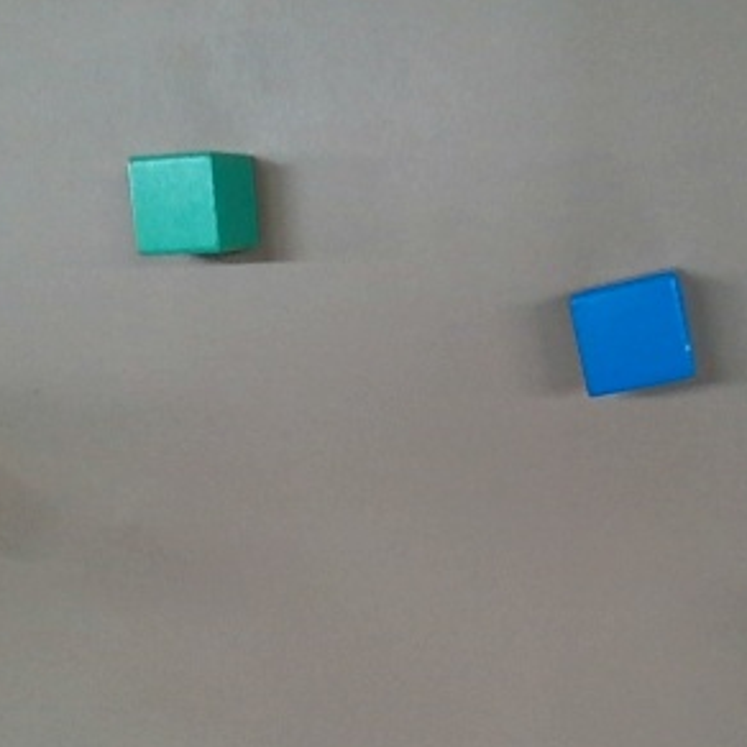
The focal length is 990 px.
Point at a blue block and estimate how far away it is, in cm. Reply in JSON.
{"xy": [633, 331], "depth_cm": 45.9}
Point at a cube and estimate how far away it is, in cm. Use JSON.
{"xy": [195, 195], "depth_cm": 49.5}
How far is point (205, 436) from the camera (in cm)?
59.3
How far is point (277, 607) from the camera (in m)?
0.612
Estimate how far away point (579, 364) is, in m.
0.516
